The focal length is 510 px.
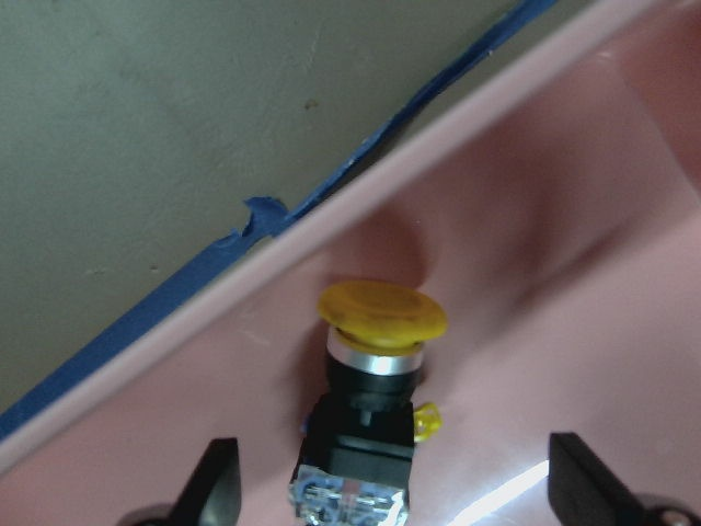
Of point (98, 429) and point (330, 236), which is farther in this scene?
point (98, 429)

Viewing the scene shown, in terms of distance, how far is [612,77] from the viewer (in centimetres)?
15.1

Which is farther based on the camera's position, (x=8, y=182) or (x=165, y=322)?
(x=8, y=182)

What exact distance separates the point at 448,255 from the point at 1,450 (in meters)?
0.13

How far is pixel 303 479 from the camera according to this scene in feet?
0.50

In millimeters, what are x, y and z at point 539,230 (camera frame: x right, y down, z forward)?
(60, -11, 162)

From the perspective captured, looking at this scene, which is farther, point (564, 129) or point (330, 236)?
point (564, 129)

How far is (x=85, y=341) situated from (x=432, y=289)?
12.5 cm

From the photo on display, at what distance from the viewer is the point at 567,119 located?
154 millimetres

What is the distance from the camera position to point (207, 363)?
0.18 metres

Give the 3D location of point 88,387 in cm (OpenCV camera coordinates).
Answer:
(-3.9, 1.8, 7.5)

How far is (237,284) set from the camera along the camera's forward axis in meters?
0.07

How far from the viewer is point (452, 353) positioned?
17.3cm

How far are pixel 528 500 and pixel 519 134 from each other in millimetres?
128

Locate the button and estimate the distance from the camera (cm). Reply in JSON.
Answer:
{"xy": [370, 384], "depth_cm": 14.5}

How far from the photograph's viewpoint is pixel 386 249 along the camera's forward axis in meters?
0.17

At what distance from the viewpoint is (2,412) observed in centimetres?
19.1

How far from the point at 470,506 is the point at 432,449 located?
1.05 inches
